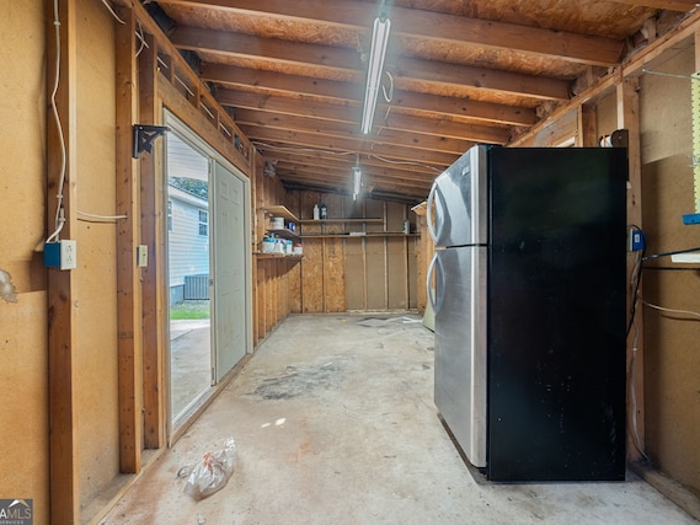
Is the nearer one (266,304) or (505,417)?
(505,417)

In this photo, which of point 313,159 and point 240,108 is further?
point 313,159

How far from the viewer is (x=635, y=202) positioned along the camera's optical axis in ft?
6.29

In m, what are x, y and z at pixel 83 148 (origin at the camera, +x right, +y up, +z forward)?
(-1.35, 0.58, 1.58)

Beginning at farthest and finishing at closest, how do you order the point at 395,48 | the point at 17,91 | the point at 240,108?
1. the point at 240,108
2. the point at 395,48
3. the point at 17,91

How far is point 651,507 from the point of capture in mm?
1633

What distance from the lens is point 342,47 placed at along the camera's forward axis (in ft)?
8.15

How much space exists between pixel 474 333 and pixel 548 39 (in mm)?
1932

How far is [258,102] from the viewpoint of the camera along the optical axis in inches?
131

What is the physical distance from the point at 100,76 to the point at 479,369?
2.66 metres

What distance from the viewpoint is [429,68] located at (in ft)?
8.19

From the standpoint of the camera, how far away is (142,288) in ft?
6.62

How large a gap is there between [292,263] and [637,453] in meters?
6.30

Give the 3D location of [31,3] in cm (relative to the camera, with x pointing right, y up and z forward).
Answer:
(-133, 108, 131)

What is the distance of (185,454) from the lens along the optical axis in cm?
206

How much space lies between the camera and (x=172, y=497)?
1683mm

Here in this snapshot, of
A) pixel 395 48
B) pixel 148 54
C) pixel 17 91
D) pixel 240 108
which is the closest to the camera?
pixel 17 91

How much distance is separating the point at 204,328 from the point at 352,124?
4.62 metres

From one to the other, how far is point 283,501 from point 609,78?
3251mm

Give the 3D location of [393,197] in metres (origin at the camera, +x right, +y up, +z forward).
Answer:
(0.99, 1.49, 7.18)

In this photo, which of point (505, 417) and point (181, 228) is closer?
point (505, 417)

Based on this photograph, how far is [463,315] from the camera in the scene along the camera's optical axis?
6.34 feet

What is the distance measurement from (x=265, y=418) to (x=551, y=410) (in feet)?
6.61
